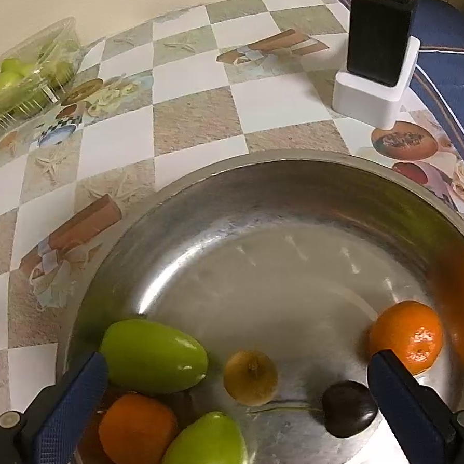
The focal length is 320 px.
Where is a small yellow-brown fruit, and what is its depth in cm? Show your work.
Location: (251, 377)
Opposite edges: (222, 378), (278, 378)
Size in the image = 278 - 222 = 56 px
True size: about 2.5 cm
Distance from the camera = focal length * true size / size in the image = 320 * 2.5 / 56 = 14.3 cm
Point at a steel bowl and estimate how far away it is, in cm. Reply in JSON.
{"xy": [289, 196], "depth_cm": 17.3}
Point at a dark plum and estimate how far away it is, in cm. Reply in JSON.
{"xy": [349, 408], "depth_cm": 12.5}
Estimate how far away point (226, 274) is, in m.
0.18
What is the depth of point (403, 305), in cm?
13.1
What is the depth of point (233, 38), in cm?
26.1
